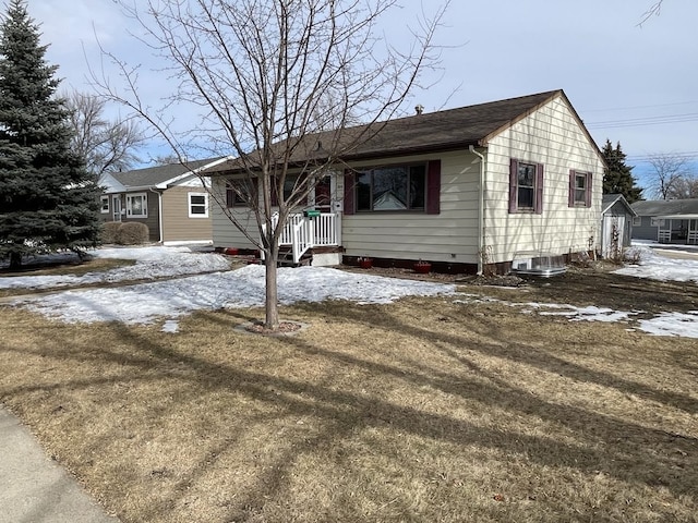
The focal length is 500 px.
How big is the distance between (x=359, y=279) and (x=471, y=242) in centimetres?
259

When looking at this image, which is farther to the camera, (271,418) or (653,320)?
(653,320)

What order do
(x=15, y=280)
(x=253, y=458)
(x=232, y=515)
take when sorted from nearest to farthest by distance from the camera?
(x=232, y=515)
(x=253, y=458)
(x=15, y=280)

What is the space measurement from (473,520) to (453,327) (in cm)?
392

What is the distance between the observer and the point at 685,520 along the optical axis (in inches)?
90.2

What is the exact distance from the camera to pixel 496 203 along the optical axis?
10789mm

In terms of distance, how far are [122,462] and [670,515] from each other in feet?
9.42

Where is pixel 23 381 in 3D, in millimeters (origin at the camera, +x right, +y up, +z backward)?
(-2822, -1045, -4305)

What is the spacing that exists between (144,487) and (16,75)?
1424 cm

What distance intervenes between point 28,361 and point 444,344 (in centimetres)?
422

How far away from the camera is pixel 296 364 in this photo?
4.66m

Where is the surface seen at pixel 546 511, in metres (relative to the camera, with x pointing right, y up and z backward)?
(0.94, -1.19, -2.37)

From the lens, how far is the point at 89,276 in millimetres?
11812

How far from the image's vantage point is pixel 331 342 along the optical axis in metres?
5.41

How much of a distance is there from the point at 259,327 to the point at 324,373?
1892 millimetres

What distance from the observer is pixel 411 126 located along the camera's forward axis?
523 inches

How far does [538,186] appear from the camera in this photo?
12281 mm

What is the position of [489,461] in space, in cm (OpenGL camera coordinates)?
(81, -115, -286)

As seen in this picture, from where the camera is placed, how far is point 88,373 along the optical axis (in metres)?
4.49

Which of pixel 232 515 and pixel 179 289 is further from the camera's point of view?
pixel 179 289

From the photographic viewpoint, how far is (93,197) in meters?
14.1

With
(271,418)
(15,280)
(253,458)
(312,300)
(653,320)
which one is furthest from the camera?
(15,280)

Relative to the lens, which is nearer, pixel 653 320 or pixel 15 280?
pixel 653 320
